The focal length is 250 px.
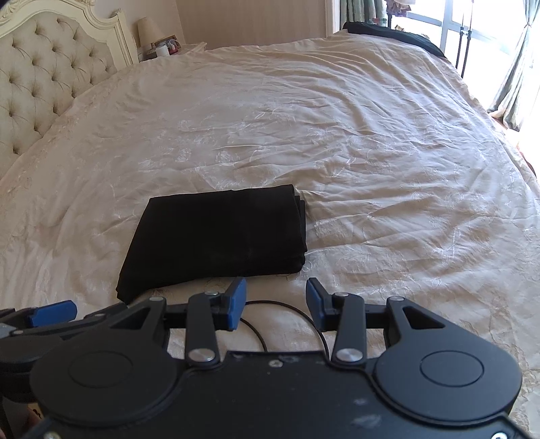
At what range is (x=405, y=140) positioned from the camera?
0.52 m

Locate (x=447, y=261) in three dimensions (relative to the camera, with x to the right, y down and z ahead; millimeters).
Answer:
(280, 63, 335)

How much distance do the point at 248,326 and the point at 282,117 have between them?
514mm

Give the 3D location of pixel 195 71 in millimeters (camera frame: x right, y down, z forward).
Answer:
(-391, -731, 999)

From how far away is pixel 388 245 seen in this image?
371mm

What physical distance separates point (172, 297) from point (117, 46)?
1.79m

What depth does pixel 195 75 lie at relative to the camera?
3.144ft

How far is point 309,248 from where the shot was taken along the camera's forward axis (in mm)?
391

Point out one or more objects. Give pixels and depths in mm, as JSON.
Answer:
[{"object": "lamp", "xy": [148, 32], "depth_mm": 1334}, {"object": "dark garment", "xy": [391, 34], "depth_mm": 869}]

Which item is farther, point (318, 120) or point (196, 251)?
point (318, 120)

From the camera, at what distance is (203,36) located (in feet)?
6.39

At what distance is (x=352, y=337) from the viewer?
6.4 cm

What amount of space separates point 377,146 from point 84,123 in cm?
105.9

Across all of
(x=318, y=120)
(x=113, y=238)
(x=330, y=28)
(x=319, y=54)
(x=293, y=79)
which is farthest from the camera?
(x=330, y=28)

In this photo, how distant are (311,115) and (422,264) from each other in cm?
46.0

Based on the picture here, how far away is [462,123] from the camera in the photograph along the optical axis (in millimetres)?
575

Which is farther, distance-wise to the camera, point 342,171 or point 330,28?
point 330,28

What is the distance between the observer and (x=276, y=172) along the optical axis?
19.18 inches
